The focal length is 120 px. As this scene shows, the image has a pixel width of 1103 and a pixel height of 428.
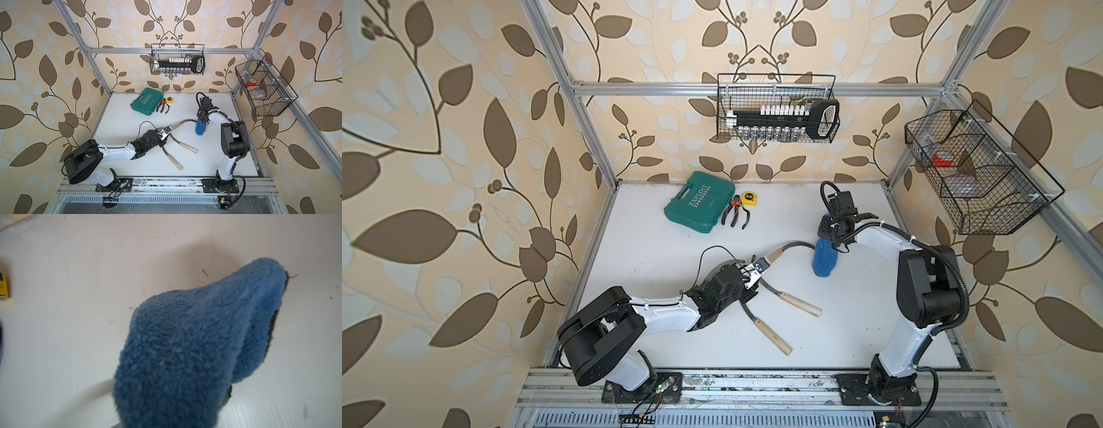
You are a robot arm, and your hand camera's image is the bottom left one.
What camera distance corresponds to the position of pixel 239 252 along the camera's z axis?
0.170 meters

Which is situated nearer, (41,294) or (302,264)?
(302,264)

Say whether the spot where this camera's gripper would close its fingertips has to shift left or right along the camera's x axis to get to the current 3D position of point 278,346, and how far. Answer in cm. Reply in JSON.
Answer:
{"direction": "right", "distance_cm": 13.1}

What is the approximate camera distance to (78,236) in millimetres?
206

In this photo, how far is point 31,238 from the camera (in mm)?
219

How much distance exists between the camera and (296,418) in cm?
14.0

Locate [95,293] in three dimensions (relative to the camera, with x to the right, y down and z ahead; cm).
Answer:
(-12.4, -3.7, 18.9)

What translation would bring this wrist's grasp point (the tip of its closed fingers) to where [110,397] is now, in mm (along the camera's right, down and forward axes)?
(-91, 53, 73)

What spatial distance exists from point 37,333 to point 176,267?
0.245 metres

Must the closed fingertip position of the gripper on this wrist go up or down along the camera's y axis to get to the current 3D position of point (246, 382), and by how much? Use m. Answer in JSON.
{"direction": "down", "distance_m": 0.023}

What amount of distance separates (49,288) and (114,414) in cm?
21.6

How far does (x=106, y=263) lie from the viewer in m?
0.193

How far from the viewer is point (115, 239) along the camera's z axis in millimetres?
197

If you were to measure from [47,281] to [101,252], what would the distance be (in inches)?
4.13

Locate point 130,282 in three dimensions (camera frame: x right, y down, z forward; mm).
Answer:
(-66, -53, 184)

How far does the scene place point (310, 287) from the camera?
15.2cm

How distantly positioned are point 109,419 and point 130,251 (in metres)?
0.231

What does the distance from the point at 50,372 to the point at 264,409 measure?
0.302 metres

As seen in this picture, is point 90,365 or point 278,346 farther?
point 90,365

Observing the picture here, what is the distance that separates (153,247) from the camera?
18.7 centimetres

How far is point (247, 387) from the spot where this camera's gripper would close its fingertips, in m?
0.111

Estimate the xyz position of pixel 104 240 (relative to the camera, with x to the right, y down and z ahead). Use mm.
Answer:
(-114, -120, 199)

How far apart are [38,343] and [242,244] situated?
341mm

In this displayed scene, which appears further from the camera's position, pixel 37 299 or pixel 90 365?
pixel 37 299

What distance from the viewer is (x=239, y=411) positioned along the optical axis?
5.83 inches
